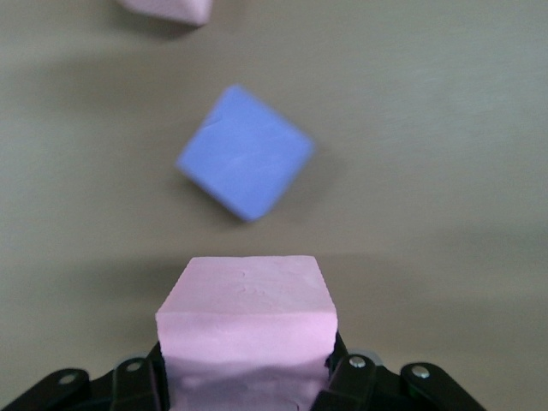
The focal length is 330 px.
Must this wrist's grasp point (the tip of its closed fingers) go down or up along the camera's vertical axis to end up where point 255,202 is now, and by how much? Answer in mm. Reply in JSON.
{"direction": "up", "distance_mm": 62}

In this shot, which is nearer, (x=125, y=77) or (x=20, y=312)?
(x=125, y=77)

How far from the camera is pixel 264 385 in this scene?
0.122 meters

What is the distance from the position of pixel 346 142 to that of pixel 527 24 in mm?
147

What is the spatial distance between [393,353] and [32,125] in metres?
0.345

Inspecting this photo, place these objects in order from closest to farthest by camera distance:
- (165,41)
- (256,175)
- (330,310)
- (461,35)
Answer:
(330,310) < (256,175) < (461,35) < (165,41)

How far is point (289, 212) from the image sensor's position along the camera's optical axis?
255mm

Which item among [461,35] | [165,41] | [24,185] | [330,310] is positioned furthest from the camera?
[24,185]

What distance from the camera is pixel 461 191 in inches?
9.53

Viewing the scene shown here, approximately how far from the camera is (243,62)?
0.251m

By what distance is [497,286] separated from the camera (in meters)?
0.245

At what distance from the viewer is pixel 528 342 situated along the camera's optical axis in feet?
0.807

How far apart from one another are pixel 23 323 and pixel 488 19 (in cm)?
44.3

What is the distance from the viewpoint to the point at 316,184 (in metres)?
0.252

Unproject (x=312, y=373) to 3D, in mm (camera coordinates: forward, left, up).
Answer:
(122, -13, -62)

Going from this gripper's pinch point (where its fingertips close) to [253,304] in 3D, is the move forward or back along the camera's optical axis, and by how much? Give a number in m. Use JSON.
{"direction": "back", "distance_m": 0.044}

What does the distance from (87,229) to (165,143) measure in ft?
0.326

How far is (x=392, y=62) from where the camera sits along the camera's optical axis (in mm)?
240

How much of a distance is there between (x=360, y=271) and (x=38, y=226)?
0.883ft

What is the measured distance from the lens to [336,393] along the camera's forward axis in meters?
0.090

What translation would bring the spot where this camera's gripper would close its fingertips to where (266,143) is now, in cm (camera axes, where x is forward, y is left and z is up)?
(3.0, -0.5, 9.7)

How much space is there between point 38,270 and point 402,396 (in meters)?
0.304

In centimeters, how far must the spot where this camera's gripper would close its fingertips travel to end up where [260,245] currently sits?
10.0

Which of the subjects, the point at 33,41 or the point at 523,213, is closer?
the point at 523,213

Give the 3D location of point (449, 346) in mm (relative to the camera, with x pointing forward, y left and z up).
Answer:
(251, -133, -107)

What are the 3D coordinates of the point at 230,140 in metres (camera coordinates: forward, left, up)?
(0.195, 0.027, 0.039)

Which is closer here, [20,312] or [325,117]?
[325,117]
